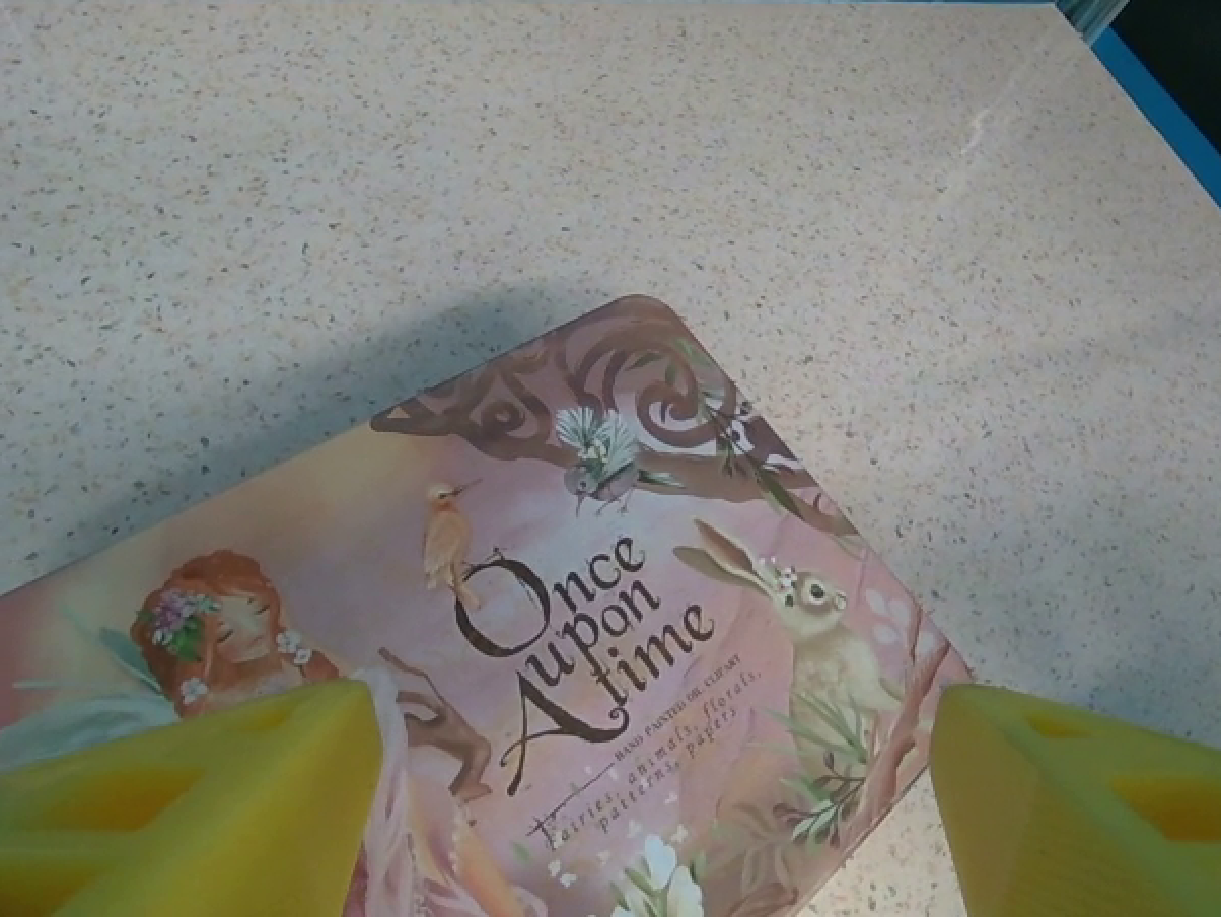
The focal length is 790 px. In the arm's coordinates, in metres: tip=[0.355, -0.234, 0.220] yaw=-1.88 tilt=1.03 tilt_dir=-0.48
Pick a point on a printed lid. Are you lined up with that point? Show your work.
Printed lid: pixel (603, 556)
Where the gripper would land if lowered straight down: (516, 813)
Gap right in the picture ≈ 0.019 m
Gap up in the picture ≈ 0.070 m
Picture right, in the arm's axes = (cos(yaw), sin(yaw)) = (cos(-1.88), sin(-1.88)) = (-0.304, -0.953)
Picture up, in the arm's axes = (-sin(yaw), cos(yaw)) = (0.953, -0.304)
Move = gap right × picture right + gap up × picture up = 0.019 × (-0.304, -0.953) + 0.070 × (0.953, -0.304) = (0.061, -0.039) m
New position = tip + move = (0.355, -0.234) + (0.061, -0.039) = (0.416, -0.273) m
Length of the move = √(0.061² + (-0.039)²) = 0.072 m
Lined up (within 0.02 m)? 0.072 ≥ 0.02, so no
